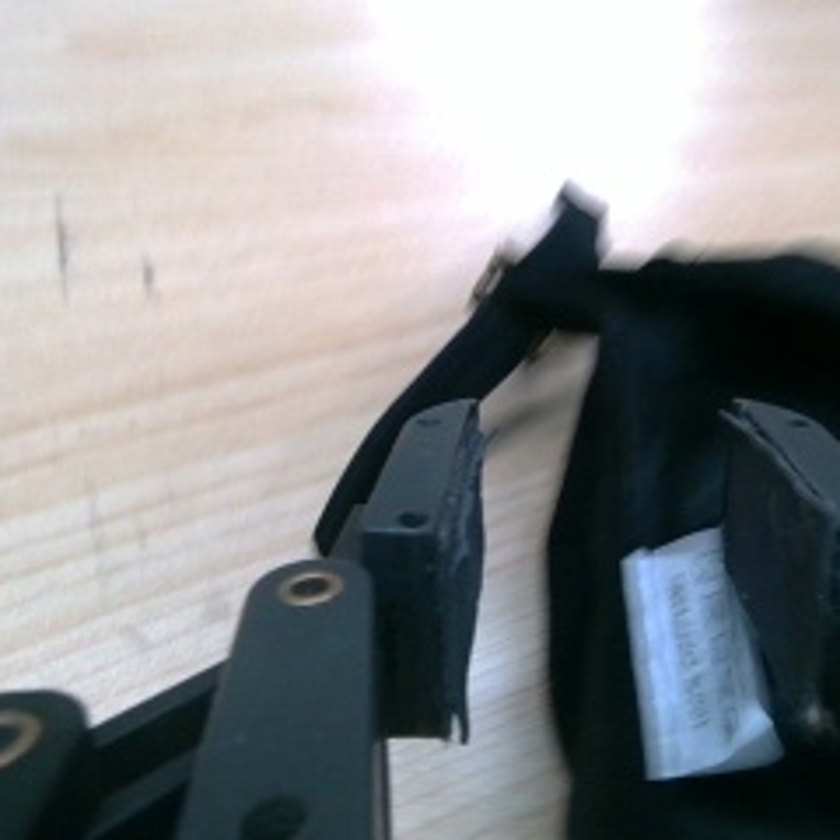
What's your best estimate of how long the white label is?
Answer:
About 0.030 m.
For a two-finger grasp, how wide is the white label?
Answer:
About 0.015 m.
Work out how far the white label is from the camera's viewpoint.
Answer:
About 0.094 m.
